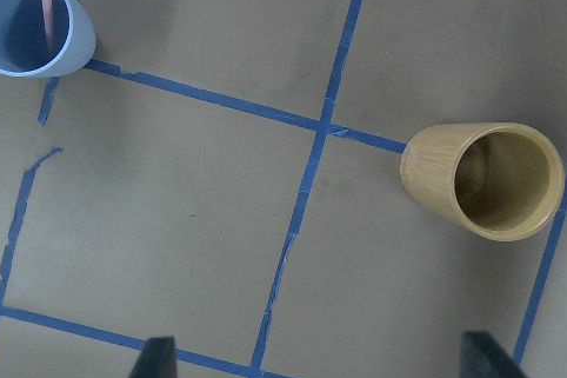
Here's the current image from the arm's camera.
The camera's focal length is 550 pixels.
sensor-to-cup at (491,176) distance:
48.3 centimetres
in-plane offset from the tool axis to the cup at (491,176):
Right 17.8 centimetres, then up 0.4 centimetres
